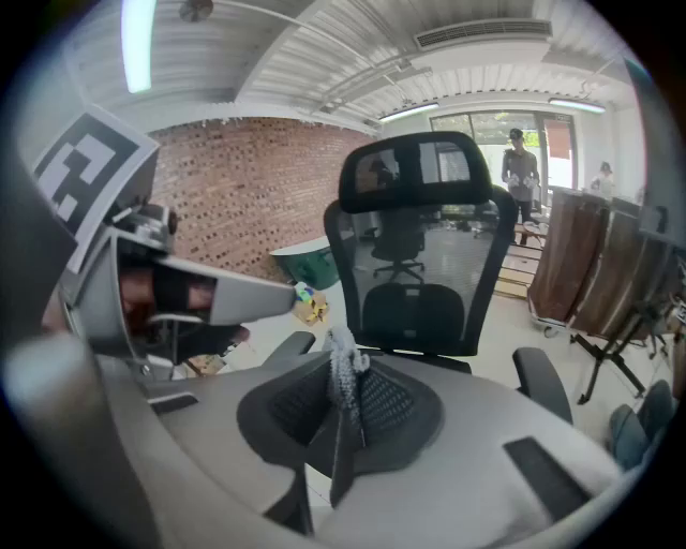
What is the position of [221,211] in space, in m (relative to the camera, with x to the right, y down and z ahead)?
(-1.293, -0.642, 1.405)

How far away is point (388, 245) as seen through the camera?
417mm

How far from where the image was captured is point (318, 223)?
2.462 metres

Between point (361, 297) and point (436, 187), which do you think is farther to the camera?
point (361, 297)

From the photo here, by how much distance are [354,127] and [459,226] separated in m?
3.654

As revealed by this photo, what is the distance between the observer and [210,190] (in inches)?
50.13

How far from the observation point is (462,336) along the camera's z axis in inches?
15.33

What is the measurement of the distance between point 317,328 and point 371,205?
1306 millimetres

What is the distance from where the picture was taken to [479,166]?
0.714ft

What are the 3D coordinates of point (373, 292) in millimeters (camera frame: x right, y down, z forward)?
(90, 60, 480)

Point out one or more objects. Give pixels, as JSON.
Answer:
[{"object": "grey cloth", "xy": [346, 365]}]

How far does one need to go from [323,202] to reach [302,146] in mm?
907

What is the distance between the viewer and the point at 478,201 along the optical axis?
0.895 ft

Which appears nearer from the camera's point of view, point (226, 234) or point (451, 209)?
point (451, 209)

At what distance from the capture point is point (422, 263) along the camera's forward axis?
39.3 centimetres

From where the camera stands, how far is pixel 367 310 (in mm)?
505

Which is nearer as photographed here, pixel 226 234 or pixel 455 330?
pixel 455 330

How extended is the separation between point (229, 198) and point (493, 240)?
6.843 feet
